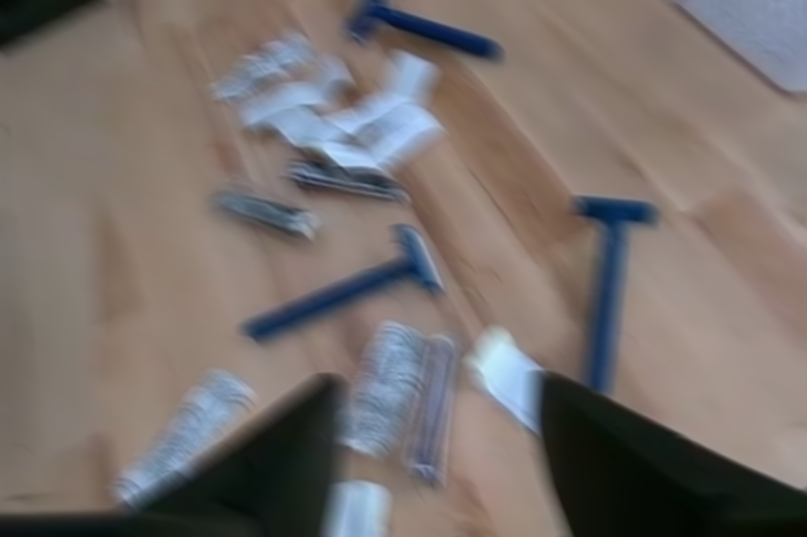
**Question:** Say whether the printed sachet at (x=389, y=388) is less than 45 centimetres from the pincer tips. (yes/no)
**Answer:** Yes.

